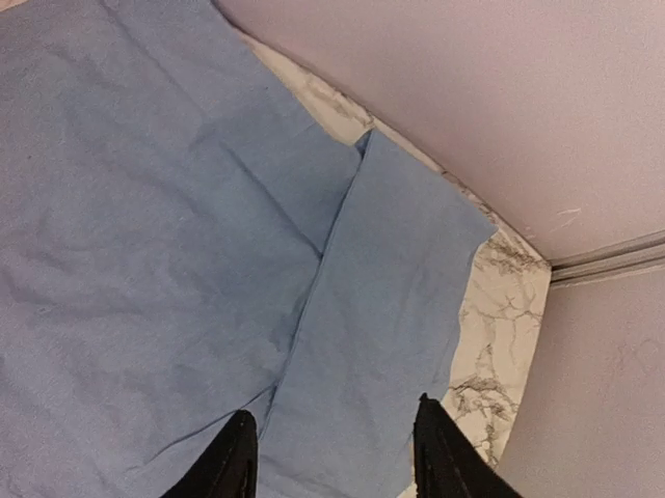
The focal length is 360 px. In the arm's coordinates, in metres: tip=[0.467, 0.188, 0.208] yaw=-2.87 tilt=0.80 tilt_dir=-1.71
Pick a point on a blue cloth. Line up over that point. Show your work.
Blue cloth: pixel (197, 270)
Spot straight below the gripper: (233, 371)
Offset right in the picture ≈ -0.032 m
Offset up in the picture ≈ 0.080 m
Picture right, in the arm's axes = (cos(yaw), sin(yaw)) = (cos(-2.87), sin(-2.87)) = (-0.963, -0.268)
Picture up, in the arm's axes = (-sin(yaw), cos(yaw)) = (0.268, -0.963)
Move = offset right × picture right + offset up × picture up = -0.032 × (-0.963, -0.268) + 0.080 × (0.268, -0.963) = (0.052, -0.068) m
Goal = tip + move = (0.467, 0.188) + (0.052, -0.068) = (0.519, 0.120) m
Distance to move = √(0.052² + (-0.068)²) = 0.086 m
Lined up already (within 0.02 m)? 0.086 ≥ 0.02, so no
